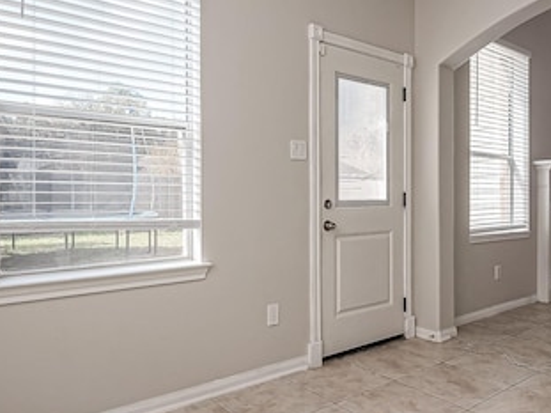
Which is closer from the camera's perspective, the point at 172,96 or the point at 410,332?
the point at 172,96

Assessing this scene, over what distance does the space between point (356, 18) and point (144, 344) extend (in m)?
2.51

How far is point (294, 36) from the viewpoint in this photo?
316 centimetres

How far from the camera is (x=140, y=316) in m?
2.69

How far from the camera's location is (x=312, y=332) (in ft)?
11.2

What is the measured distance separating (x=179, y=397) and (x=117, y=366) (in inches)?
16.0

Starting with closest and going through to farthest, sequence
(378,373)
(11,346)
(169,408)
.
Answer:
1. (11,346)
2. (169,408)
3. (378,373)

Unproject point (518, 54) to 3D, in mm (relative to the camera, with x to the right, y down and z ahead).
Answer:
(2362, -1482, 4676)

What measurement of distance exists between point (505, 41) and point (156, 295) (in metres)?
3.82

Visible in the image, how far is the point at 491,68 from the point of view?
4.47 metres

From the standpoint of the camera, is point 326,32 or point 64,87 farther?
point 326,32

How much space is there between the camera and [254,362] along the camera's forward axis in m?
3.16

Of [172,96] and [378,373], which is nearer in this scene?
[172,96]

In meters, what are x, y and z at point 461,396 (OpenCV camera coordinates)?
(1.05, 1.04, 2.92)

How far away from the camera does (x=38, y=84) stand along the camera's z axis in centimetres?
231

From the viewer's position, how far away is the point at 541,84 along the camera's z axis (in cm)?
501

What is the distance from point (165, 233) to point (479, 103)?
307cm

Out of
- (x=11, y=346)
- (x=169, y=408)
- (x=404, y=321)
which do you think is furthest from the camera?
(x=404, y=321)

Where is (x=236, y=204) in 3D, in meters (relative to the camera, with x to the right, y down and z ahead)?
(-0.22, -0.02, 3.00)

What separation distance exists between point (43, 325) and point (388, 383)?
6.32 feet

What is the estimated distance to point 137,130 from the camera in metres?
2.64

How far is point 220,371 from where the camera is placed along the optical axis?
3016mm

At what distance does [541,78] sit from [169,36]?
4.06 m
